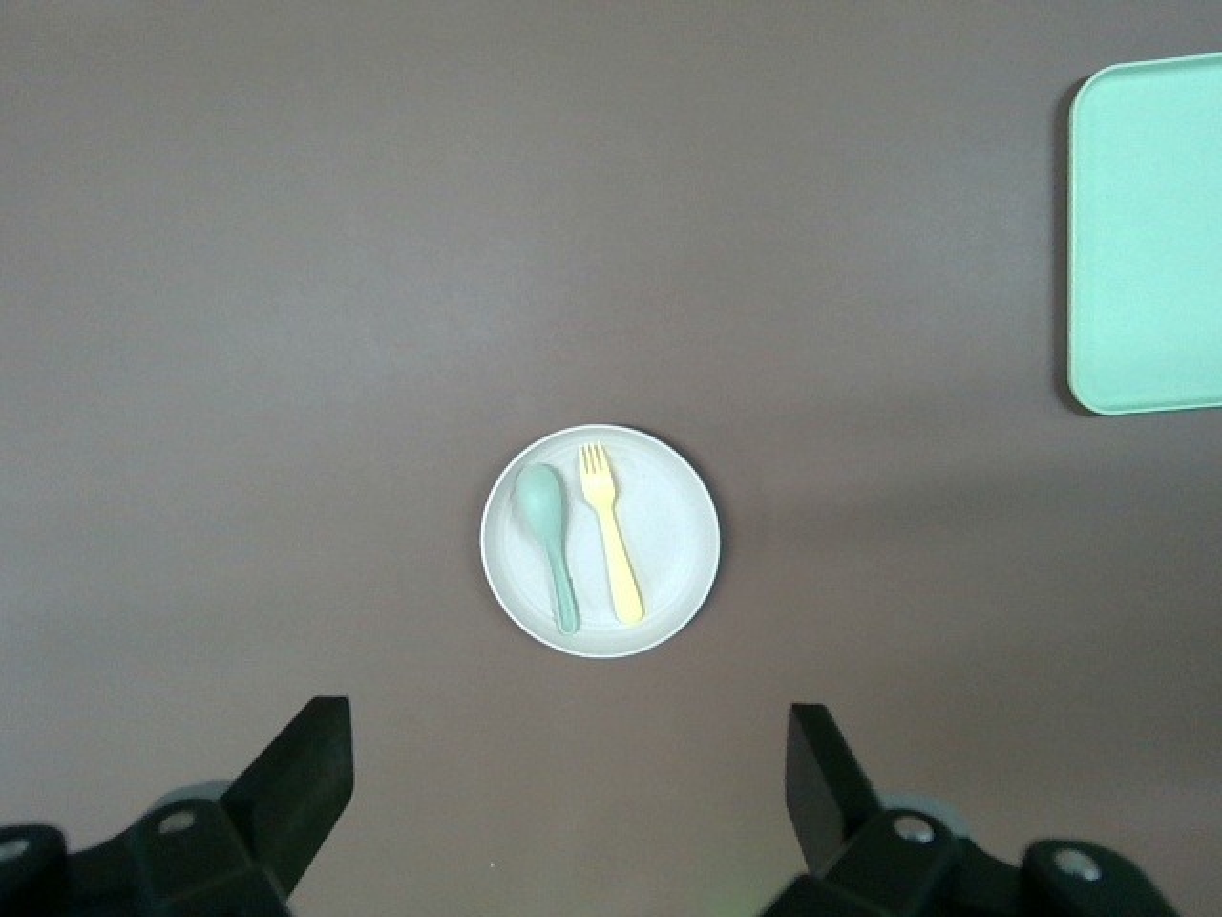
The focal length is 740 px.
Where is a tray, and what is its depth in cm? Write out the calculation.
Position in the image: (1150, 230)
Opposite edges: (1142, 62), (1142, 411)
Size in pixels = 411 − 62 = 349 px
Physical size ≈ 26.7 cm
Depth = focal length × physical size / size in pixels = 740 × 26.7 / 349 = 56.6 cm
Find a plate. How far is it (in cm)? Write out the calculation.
Position in the image: (678, 551)
Opposite edges: (480, 541), (720, 541)
Size in pixels = 720 − 480 = 240 px
Physical size ≈ 20.3 cm
Depth = focal length × physical size / size in pixels = 740 × 20.3 / 240 = 62.6 cm
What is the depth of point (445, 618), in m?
0.656
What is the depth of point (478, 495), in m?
0.638
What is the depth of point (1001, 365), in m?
0.601
